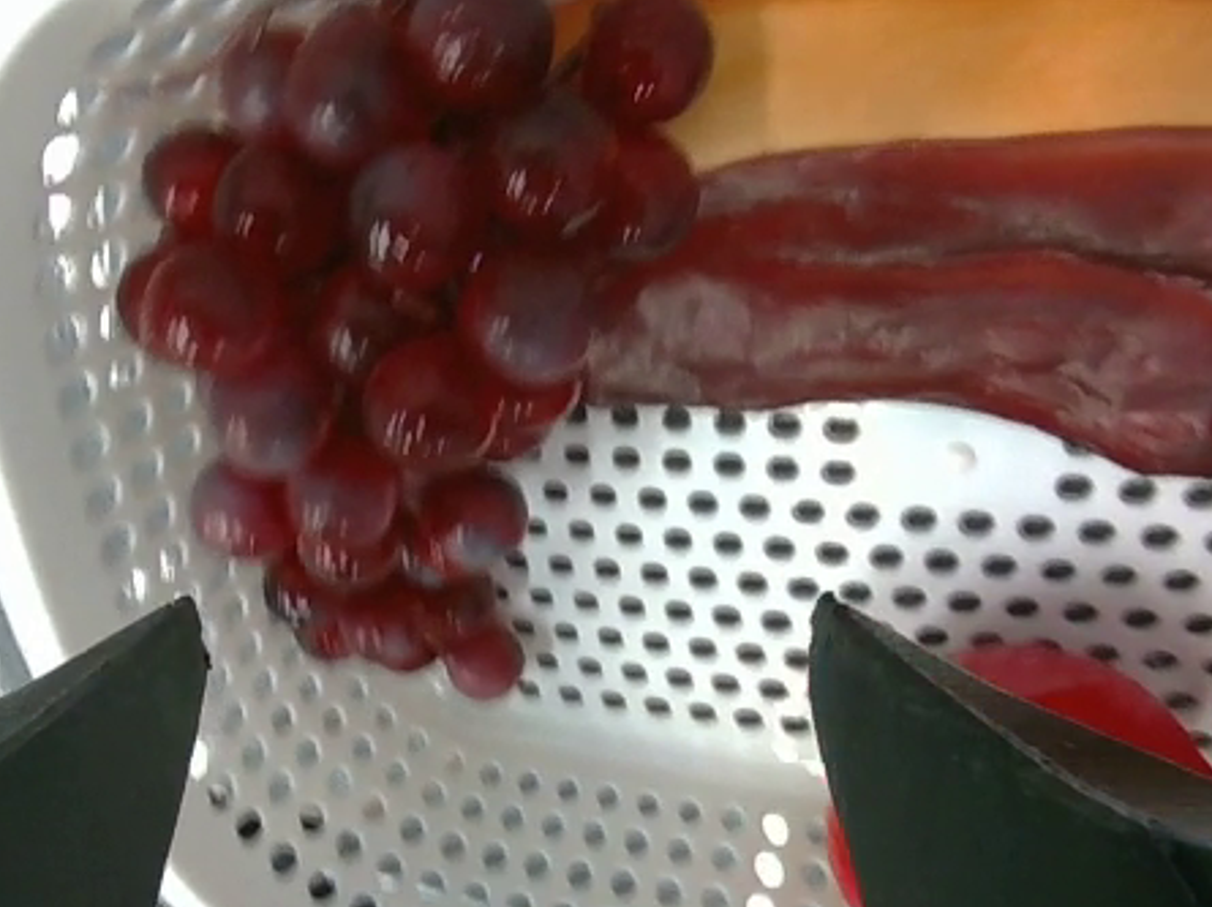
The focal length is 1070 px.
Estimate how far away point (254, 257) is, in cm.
16.2
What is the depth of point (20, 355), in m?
0.189
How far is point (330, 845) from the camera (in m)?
0.268
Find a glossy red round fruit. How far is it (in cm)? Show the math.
Position in the image: (646, 44)
Edges: (584, 55), (712, 55)
Size in the image = 712 - 584 = 128 px
True size ≈ 1.9 cm
Distance from the camera = focal length × true size / size in the image = 1070 × 1.9 / 128 = 15.9 cm
